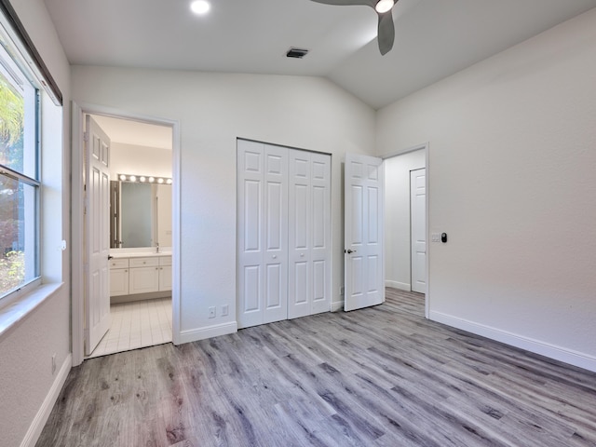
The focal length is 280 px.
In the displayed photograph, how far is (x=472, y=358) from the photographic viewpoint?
2596mm

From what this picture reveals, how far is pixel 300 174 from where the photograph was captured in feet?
12.2

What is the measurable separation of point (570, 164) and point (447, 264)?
1.53 m

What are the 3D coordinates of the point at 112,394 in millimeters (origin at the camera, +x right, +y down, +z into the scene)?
(-1366, 1257, 2055)

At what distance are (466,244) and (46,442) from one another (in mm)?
3937

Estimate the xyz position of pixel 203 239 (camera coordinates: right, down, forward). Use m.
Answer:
(-1.02, 0.18, 3.02)

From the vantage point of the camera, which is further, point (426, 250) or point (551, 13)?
point (426, 250)

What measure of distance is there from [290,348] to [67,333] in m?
1.94

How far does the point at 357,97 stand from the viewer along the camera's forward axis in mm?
4293

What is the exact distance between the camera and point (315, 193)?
3859mm

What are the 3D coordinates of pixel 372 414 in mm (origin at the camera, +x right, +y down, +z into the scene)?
(492, 1257, 1835)

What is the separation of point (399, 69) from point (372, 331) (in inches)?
128

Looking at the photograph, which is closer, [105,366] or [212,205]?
[105,366]

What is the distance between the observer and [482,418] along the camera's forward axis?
180 centimetres

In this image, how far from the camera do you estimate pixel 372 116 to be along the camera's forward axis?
14.8 ft

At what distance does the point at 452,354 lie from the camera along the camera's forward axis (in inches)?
106

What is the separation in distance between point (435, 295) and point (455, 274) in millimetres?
414

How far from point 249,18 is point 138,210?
3.76 metres

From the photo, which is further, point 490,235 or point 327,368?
point 490,235

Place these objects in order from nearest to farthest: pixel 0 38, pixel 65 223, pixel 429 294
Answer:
pixel 0 38
pixel 65 223
pixel 429 294

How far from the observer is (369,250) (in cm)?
418

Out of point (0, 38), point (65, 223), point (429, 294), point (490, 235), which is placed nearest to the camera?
point (0, 38)

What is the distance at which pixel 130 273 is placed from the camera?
4.36m
